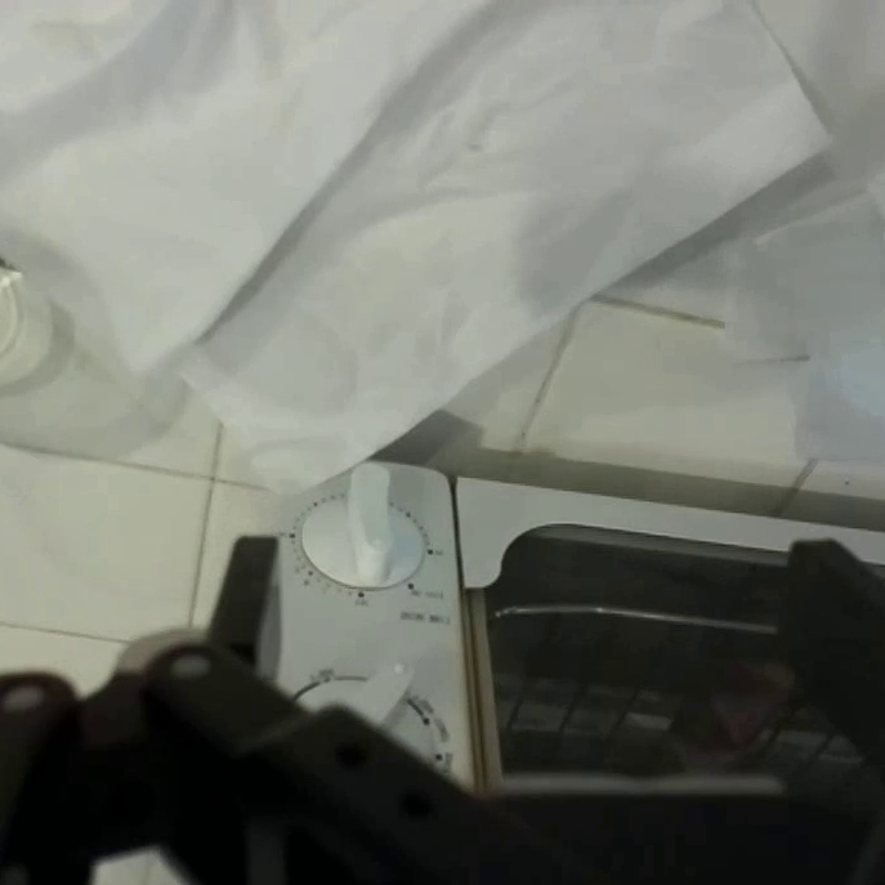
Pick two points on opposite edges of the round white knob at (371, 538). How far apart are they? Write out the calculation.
True size: about 3.5 cm
Opposite edges: (334, 500), (407, 576)
Size in the image = sqrt((407 - 334)^2 + (576 - 500)^2) = 105 px
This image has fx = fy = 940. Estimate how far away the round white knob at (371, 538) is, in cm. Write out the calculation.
Depth = focal length * true size / size in the image = 940 * 3.5 / 105 = 31.3 cm
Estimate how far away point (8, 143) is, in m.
0.283
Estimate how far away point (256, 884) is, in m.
0.099
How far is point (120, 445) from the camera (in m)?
0.365
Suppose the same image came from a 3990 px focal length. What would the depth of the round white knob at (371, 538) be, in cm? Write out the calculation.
Depth = focal length * true size / size in the image = 3990 * 3.5 / 105 = 133.0 cm
